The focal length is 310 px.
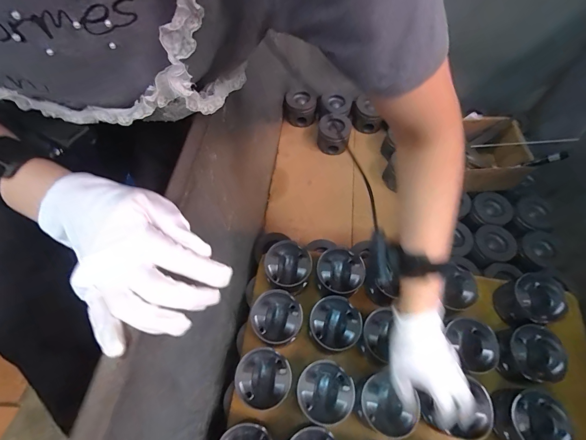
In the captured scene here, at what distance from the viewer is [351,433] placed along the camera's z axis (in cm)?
51.0

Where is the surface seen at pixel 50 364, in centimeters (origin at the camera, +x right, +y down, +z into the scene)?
(-36.6, 21.9, 47.0)

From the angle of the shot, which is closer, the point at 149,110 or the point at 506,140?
the point at 149,110

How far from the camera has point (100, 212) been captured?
0.25 meters

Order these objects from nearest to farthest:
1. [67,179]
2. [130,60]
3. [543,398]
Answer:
[130,60], [67,179], [543,398]

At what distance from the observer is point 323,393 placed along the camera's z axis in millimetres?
529

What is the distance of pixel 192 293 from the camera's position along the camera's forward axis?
245 millimetres

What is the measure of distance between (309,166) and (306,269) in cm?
37.6

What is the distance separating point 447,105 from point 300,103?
63.5cm

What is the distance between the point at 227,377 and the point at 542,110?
108.0cm

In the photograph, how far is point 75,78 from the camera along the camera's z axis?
25.4 centimetres

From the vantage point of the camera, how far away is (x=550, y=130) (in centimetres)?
85.7

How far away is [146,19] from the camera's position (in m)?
0.21

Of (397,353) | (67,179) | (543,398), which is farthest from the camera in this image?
(543,398)

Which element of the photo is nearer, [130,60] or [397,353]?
[130,60]

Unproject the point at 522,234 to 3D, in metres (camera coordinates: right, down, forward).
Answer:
(0.550, 0.035, 0.748)

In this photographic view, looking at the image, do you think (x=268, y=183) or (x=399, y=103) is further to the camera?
(x=268, y=183)

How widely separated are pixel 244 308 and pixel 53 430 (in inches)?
25.64

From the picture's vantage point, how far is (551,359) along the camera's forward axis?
1.714 feet

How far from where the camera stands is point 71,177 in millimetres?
278

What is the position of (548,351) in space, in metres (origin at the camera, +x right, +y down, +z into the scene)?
(0.434, 0.223, 0.529)

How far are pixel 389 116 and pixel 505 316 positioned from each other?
19.67 inches

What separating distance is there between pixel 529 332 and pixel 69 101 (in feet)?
2.46
